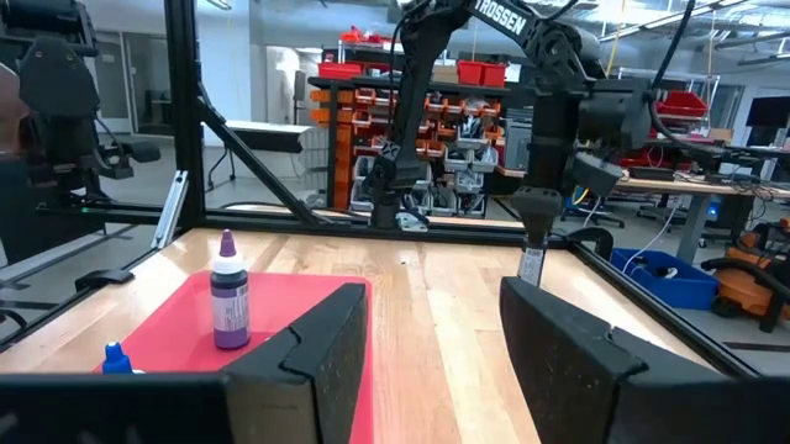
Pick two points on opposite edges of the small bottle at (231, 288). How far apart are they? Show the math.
True size ≈ 3.2 cm
Opposite edges: (212, 290), (247, 288)
Size in pixels = √((247 - 212)² + (290 - 288)²) = 35 px
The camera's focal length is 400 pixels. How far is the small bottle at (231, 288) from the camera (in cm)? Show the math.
Depth = focal length · true size / size in pixels = 400 · 3.2 / 35 = 36.6 cm
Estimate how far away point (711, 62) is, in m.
4.18
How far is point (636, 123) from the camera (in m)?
0.43
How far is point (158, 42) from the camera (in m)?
3.82
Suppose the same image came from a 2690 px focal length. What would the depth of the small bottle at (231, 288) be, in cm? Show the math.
Depth = focal length · true size / size in pixels = 2690 · 3.2 / 35 = 245.9 cm
